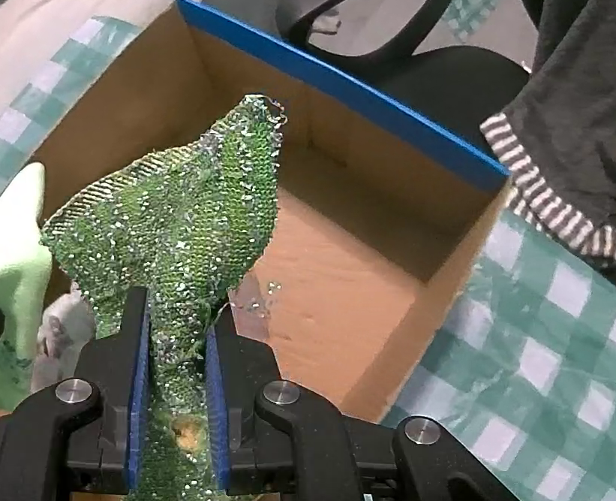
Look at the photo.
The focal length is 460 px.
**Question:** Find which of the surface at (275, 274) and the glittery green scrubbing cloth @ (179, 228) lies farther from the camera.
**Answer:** the surface at (275, 274)

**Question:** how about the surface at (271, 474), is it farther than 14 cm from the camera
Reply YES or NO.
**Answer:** NO

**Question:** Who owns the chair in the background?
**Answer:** The photo doesn't show who owns the chair, so I can't tell.

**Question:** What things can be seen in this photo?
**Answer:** A glittery green cloth, a black gripper, an open box, a checked tablecloth and part of a black chair

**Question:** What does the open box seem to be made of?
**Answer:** Cardboard

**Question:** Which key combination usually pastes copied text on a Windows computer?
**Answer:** Ctrl+V

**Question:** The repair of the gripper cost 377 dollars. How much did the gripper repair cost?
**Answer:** 377 dollars

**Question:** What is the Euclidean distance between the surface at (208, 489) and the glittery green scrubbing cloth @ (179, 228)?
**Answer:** 7.3 cm

